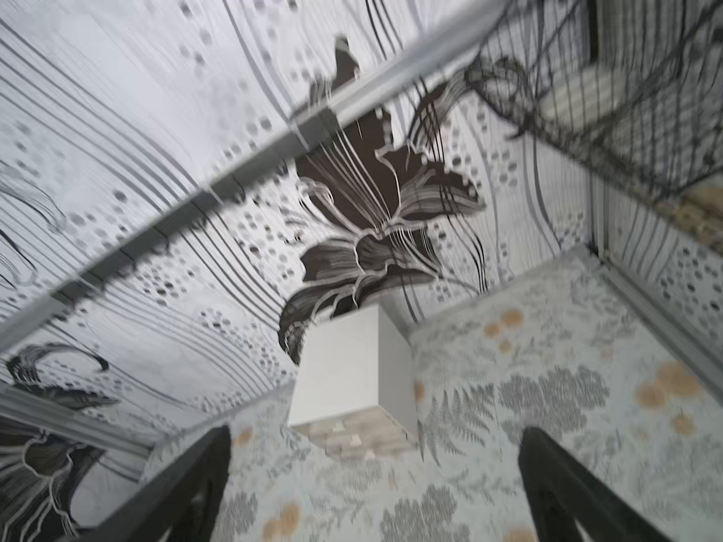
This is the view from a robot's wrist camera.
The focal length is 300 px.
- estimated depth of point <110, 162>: 42.1 cm
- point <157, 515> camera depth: 6.6 cm
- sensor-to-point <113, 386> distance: 70.8 cm
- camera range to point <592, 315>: 46.4 cm
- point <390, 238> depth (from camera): 53.7 cm
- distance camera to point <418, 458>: 47.2 cm
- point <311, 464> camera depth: 56.2 cm
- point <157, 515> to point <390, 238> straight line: 49.1 cm
